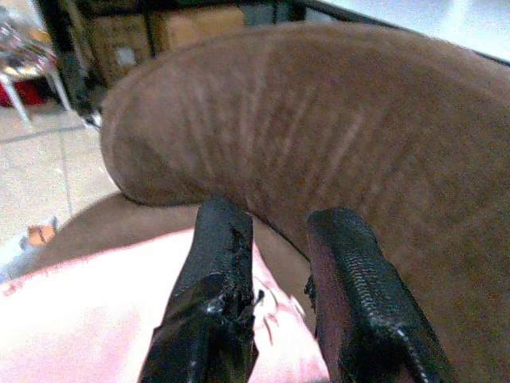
<question>Give the depth of the brown backrest at pixel x=335, y=134 relative to the camera. Report lengths in cm. A rough figure will do.</question>
<answer>48</answer>
<question>What depth would a depth sensor at the camera report for the surface at x=86, y=255? Report lengths in cm. A rough figure will do.</question>
<answer>56</answer>
<question>What's the 3D distance the brown backrest at pixel x=335, y=134 to the surface at x=131, y=211? Report lengths in cm. A rough figure will do.</question>
<answer>43</answer>
<question>need distance the surface at x=412, y=58 to the surface at x=456, y=53
Report lengths in cm. A rough figure will do.</question>
<answer>5</answer>
<question>Find the real distance, not the image one, between the surface at x=469, y=334 and the surface at x=86, y=255. Report lengths in cm. A rough figure will do.</question>
<answer>56</answer>
<question>What's the depth of the surface at x=412, y=58 in this frame? Report lengths in cm. A rough figure will do.</question>
<answer>43</answer>
<question>Compute the depth of the surface at x=30, y=284 in camera coordinates. Report lengths in cm. A rough figure will do.</question>
<answer>38</answer>
